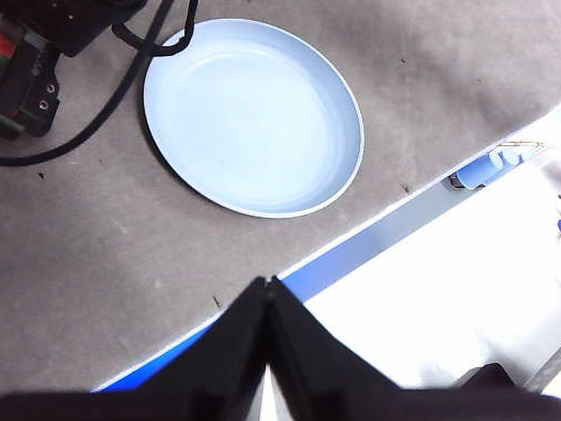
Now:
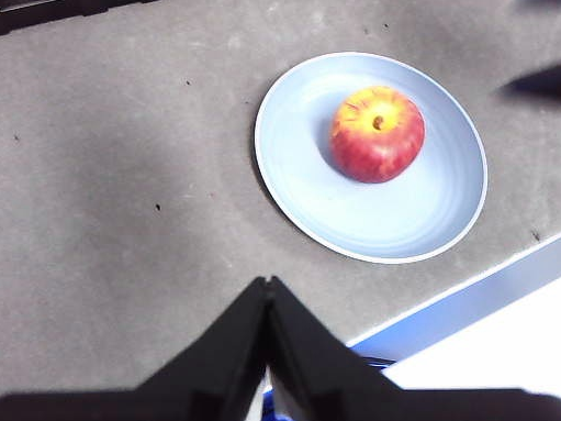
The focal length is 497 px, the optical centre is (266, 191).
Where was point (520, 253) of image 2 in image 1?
[393, 204]
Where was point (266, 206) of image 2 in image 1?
[159, 170]
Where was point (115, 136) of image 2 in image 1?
out of view
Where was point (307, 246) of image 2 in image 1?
[202, 208]
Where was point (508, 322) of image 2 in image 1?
[385, 265]
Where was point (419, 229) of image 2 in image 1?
[306, 186]
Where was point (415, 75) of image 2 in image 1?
[296, 43]
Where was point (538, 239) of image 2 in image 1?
[407, 191]
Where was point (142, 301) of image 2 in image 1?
[30, 273]
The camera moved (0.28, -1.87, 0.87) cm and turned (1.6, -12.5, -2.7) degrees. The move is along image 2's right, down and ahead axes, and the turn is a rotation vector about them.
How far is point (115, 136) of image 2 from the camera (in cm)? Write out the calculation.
Same point in image 1: out of view, so can't triangulate
Estimated depth ≈ 40.3 cm
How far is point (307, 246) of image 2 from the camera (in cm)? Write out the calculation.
Same point in image 1: (202, 208)
Lens distortion: small
With the camera's turn undone = (202, 208) rotated by (-1.6, 12.5, 2.7) degrees = (310, 221)
Parallax in y = 221 − 246 = -25 px
Pixels from centre = 221 − 191 = 30 px
Depth = (focal length × move down − pixels from centre × move ahead) / parallax = (497 × (-1.87) − 30 × 0.87) / (-25) = (-929.39 − 26.1) / (-25) = -955.49 / (-25) = 38.2 cm
